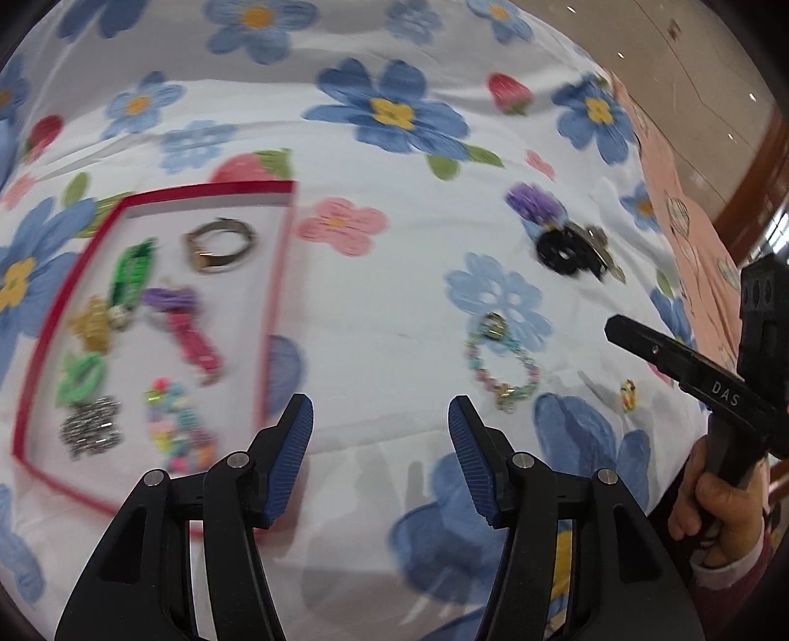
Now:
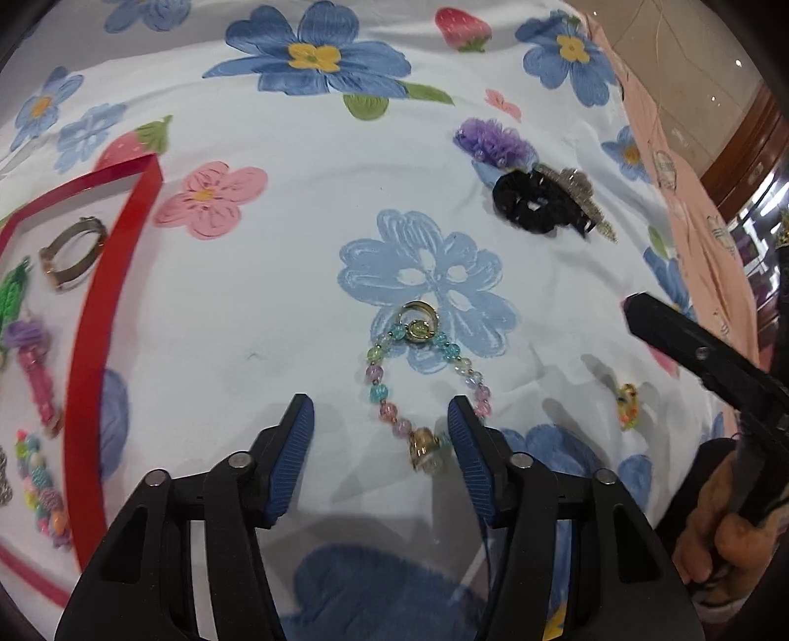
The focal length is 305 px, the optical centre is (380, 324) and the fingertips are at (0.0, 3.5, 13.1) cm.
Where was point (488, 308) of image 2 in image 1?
[534, 322]
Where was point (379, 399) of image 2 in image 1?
[476, 366]
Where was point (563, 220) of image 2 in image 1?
[584, 265]
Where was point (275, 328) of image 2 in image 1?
[411, 320]
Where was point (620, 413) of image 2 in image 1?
[623, 399]
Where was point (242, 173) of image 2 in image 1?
[366, 212]
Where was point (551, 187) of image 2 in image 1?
[577, 241]
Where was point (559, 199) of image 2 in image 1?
[583, 250]
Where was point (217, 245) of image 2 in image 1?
[360, 261]
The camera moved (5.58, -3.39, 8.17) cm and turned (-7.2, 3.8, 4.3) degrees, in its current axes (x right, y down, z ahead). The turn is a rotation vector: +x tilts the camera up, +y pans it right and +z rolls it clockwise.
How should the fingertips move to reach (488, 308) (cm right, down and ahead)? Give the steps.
In image 1: (534, 322)
Lens distortion: small
Without the rotation = (534, 322) rotated by (7.2, -3.8, -4.3) degrees = (509, 273)
Shift in y = 273 - 308 = -35 px
Pixels from centre = 273 - 324 = -51 px
Depth = (focal length * move down - pixels from centre * move ahead) / shift = (305 * (-3.39) - (-51) * 8.17) / (-35) = (-1033.95 - (-416.67)) / (-35) = -617.28 / (-35) = 17.6 cm
Right of the camera ≈ 6.5 cm
Down from the camera ≈ -0.9 cm
From the fingertips = (right, down, depth) - fingertips = (6.5, -0.9, 17.6) - (0.0, 3.5, 13.1) = (6.5, -4.4, 4.5) cm
Would the fingertips close on that exact spot? no
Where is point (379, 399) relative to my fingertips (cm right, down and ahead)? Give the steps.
In image 1: (476, 366)
Lens distortion: small
Without the rotation = (476, 366) rotated by (7.2, -3.8, -4.3) degrees = (455, 321)
Shift in y = 321 - 399 = -78 px
Pixels from centre = 321 - 324 = -3 px
Depth = (focal length * move down - pixels from centre * move ahead) / shift = (305 * (-3.39) - (-3) * 8.17) / (-78) = (-1033.95 - (-24.51)) / (-78) = -1009.44 / (-78) = 12.9 cm
Right of the camera = (x - centre x) * depth / focal length = (379 - 380) * 12.9 / 305 = 0.0 cm
Down from the camera = (y - centre y) * depth / focal length = (399 - 324) * 12.9 / 305 = 3.2 cm
From the fingertips = (right, down, depth) - fingertips = (0.0, 3.2, 12.9) - (0.0, 3.5, 13.1) = (0.0, -0.3, -0.2) cm
Would the fingertips close on that exact spot? yes
